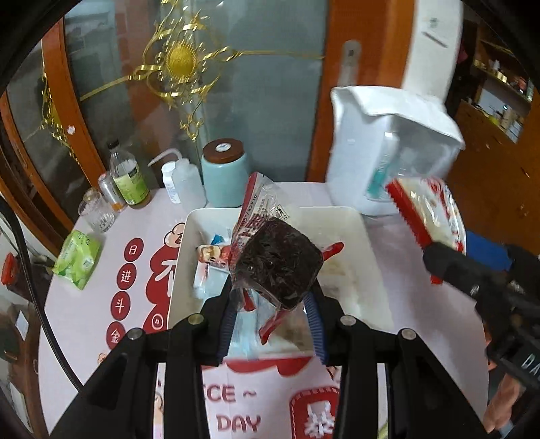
Determine whether the dark snack block is wider than 2.6 cm. Reply YES or NO.
Answer:
YES
Which object has the greater depth, the white appliance or the dark snack block?
Answer:
The white appliance is further.
